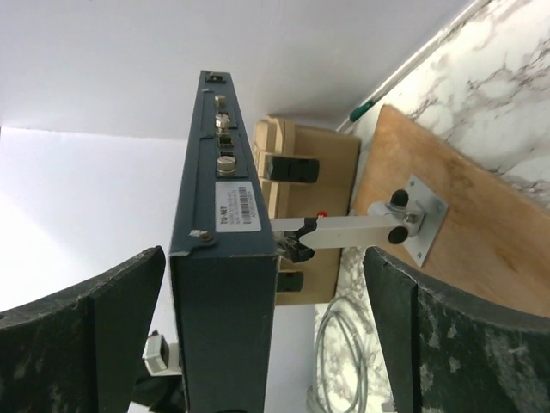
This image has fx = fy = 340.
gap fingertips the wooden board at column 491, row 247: 12 in
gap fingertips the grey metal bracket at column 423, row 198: 15 in
